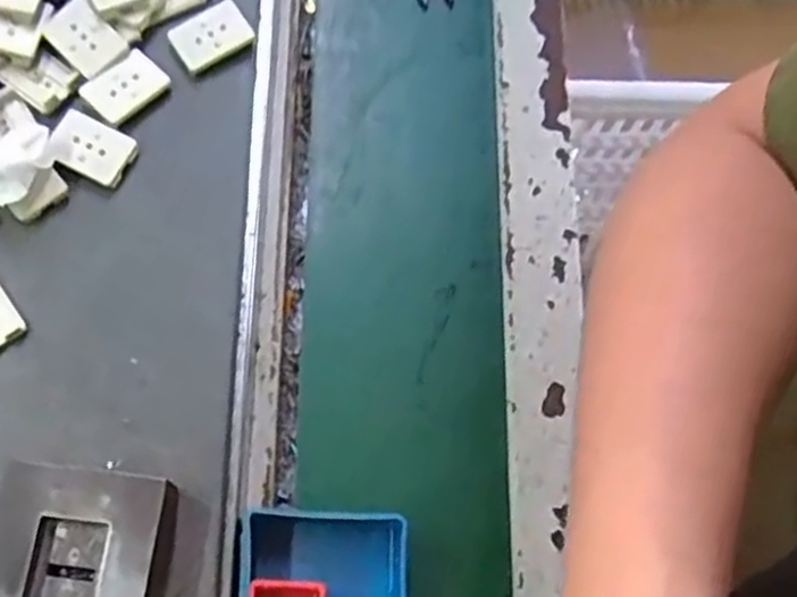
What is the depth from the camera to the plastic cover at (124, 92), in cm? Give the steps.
Opposite edges: (93, 111), (156, 64)
Physical size across the line of sight: about 3.8 cm
Apparent size = sqrt((156 - 93)^2 + (111 - 64)^2) = 79 px
Focal length: about 820 px
Distance = focal length * physical size / apparent size = 820 * 3.8 / 79 = 39.4 cm
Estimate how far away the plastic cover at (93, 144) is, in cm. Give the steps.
Opposite edges: (53, 129), (128, 167)
Physical size across the line of sight: about 4.0 cm
Apparent size = sqrt((128 - 53)^2 + (167 - 129)^2) = 84 px
Distance = focal length * physical size / apparent size = 820 * 4.0 / 84 = 39.0 cm
